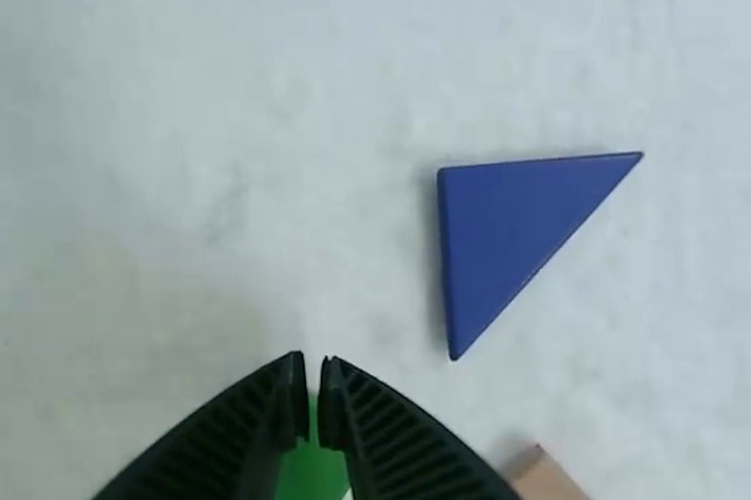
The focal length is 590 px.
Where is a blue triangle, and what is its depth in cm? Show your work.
Location: (508, 214)
Opposite edges: (449, 168), (549, 258)
Size in the image = sqrt((549 - 449)^2 + (258 - 168)^2) = 135 px
Physical size ≈ 3.2 cm
Distance = focal length * physical size / size in the image = 590 * 3.2 / 135 = 14.0 cm
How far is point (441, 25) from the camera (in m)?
0.147
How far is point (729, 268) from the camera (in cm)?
14.5
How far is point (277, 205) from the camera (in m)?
0.151
